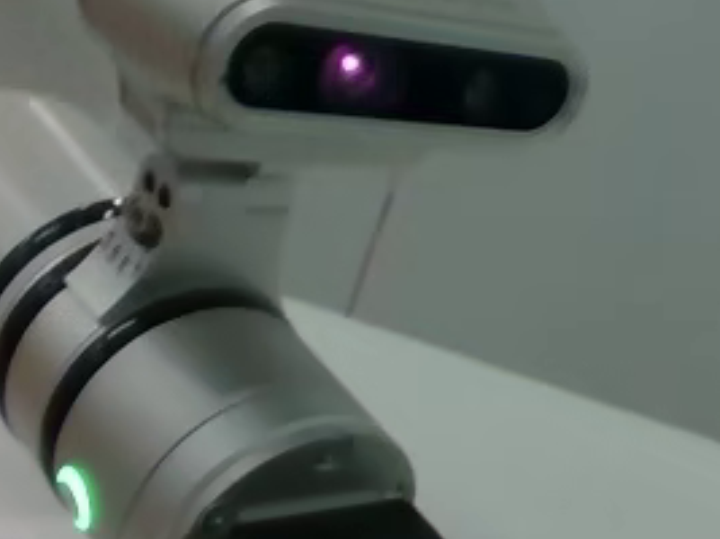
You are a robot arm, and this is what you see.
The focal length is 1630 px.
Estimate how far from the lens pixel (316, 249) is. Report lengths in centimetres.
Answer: 131.4
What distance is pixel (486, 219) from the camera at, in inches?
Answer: 50.4
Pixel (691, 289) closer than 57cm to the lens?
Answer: nope
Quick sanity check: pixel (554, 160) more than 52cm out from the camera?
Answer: yep
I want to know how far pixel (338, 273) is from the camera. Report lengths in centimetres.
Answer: 131.9
